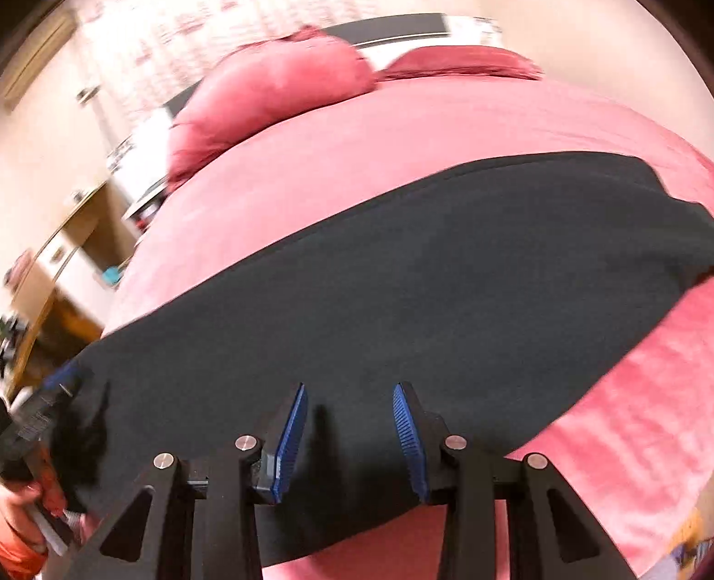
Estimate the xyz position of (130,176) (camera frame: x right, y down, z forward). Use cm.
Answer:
(-148.8, -79.1, 131.5)

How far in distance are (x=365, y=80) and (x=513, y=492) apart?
3.790ft

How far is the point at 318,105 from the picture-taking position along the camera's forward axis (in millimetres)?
855

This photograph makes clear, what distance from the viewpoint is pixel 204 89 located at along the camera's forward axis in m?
0.791

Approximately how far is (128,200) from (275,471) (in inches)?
88.14

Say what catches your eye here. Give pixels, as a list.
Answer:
- orange sleeve (10, 550)
- dark headboard (393, 25)

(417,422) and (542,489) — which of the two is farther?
(417,422)

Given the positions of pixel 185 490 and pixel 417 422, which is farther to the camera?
pixel 417 422

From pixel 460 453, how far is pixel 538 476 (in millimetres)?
25

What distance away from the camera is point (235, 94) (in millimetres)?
760

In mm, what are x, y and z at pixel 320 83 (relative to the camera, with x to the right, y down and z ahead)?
(-124, -748, 811)

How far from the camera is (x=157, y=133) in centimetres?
123.4

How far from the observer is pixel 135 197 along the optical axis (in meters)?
1.423

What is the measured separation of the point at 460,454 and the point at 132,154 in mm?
2093

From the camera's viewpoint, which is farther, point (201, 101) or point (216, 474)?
point (201, 101)

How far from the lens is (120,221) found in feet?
4.927

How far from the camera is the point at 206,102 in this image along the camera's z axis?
0.765 metres

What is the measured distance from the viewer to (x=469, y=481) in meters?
0.055
